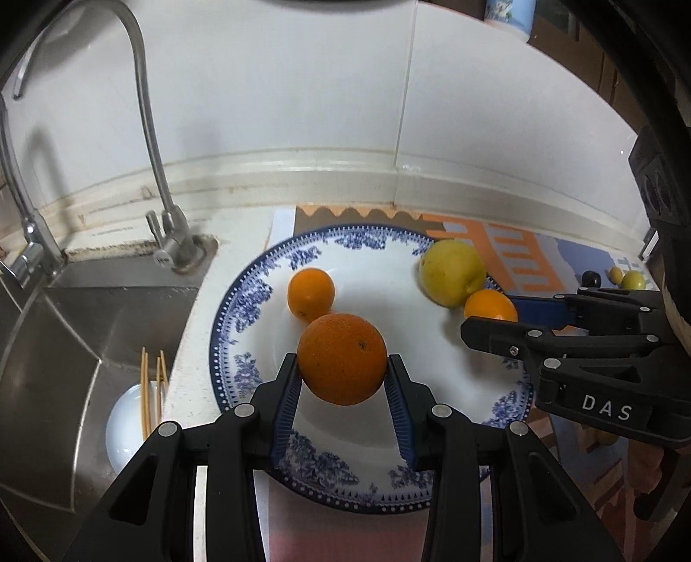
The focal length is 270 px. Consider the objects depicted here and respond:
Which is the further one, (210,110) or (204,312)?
(210,110)

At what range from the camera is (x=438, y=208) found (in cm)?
29.7

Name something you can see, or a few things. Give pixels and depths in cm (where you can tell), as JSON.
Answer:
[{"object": "plate", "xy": [242, 303], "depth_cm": 17.2}, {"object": "tap", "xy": [143, 108]}, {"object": "sink", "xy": [65, 346]}, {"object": "large orange", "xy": [342, 359], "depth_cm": 9.6}]

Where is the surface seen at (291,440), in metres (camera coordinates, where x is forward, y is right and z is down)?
(0.117, -0.025, 0.073)

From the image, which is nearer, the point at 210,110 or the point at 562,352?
the point at 562,352

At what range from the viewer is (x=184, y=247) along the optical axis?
22.2cm

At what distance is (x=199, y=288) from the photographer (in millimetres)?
217

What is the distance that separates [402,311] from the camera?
18.7 centimetres

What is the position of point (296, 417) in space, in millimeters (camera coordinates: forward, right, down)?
(130, -24, 66)

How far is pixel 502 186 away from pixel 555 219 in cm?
12.6

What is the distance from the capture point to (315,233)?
0.23m

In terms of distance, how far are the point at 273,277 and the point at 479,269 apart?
151mm

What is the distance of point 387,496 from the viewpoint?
3.85 inches

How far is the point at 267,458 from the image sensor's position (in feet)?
0.20

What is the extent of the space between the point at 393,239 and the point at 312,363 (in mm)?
163

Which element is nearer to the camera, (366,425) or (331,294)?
(366,425)

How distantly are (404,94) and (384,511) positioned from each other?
0.33 metres

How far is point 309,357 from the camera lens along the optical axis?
0.325 ft
